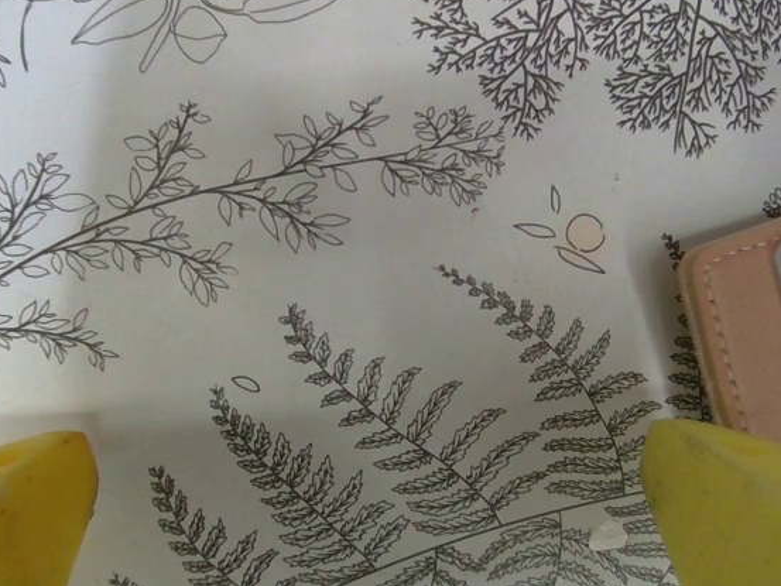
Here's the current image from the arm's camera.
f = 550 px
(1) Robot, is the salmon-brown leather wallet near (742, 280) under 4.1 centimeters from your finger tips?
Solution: No
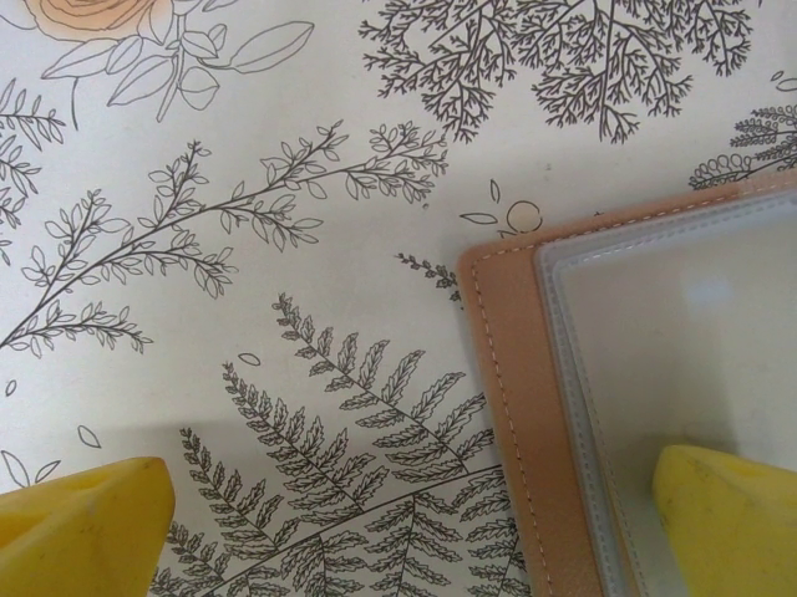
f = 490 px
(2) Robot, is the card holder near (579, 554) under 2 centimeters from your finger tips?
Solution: No
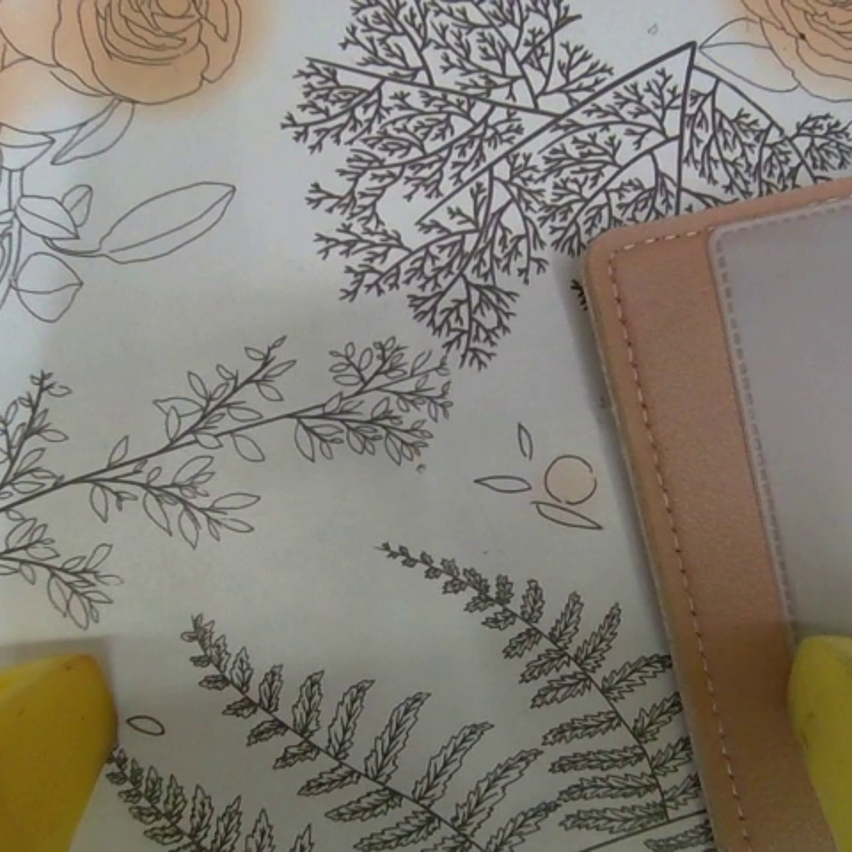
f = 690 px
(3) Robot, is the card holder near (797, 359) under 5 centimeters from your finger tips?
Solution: No
